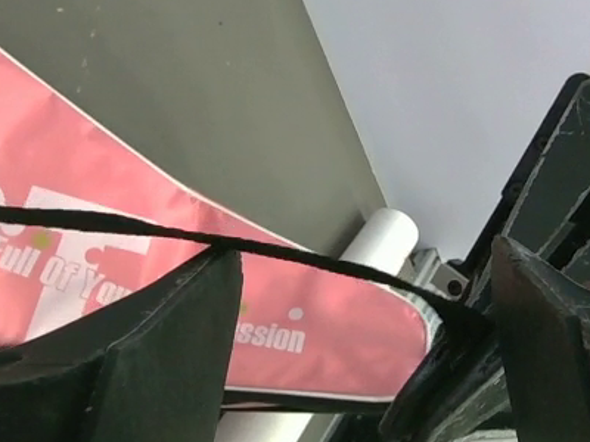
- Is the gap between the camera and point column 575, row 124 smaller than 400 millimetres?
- Yes
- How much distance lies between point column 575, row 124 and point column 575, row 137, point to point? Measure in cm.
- They're about 0.5 centimetres apart.
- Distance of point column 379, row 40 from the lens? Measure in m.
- Point column 379, row 40 sits about 0.737 metres away.
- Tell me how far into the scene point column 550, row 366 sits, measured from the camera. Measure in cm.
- Looks like 9.7 centimetres.
